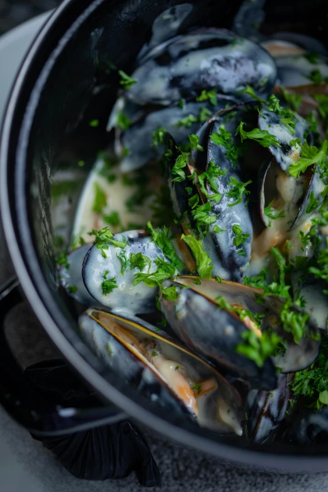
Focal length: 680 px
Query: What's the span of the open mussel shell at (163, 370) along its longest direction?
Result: 62 millimeters.
